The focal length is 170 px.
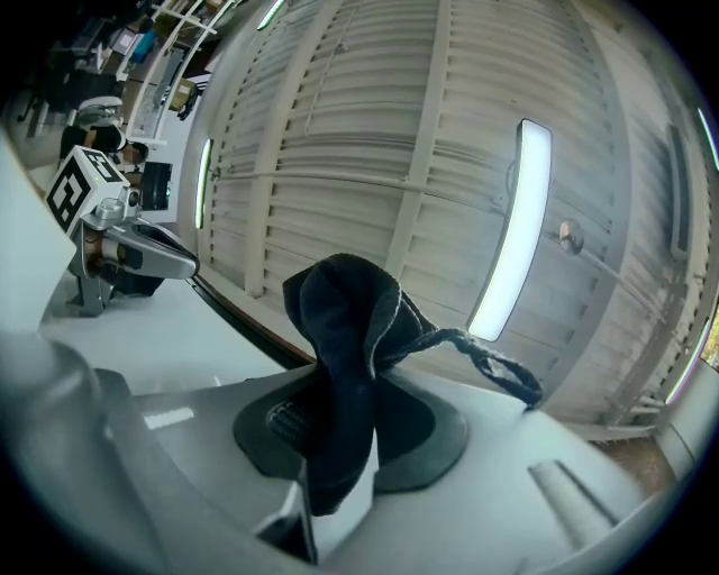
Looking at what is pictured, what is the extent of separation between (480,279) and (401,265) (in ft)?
1.862

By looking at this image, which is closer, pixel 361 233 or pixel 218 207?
pixel 361 233

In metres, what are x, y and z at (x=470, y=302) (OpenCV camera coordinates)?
(0.804, 0.122, 1.060)

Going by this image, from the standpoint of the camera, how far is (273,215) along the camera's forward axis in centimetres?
154.5

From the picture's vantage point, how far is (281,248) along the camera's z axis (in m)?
1.598

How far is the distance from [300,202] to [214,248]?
1890 mm

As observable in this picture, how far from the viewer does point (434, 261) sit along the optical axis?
43.22 inches

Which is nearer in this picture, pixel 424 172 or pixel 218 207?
pixel 424 172

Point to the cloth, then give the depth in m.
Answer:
[343,349], 0.087 m

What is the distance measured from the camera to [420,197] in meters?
0.874

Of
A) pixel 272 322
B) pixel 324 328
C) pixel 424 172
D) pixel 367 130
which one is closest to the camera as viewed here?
pixel 324 328

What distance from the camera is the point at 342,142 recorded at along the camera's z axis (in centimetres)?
112.6

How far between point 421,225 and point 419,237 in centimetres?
8.5

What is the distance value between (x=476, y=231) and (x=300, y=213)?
4.588 ft

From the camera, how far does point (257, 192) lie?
1.377 meters

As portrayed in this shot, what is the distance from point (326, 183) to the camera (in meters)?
1.264

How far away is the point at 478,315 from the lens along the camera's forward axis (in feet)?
2.309

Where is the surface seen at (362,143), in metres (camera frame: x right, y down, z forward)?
(0.053, -1.082, 1.074)
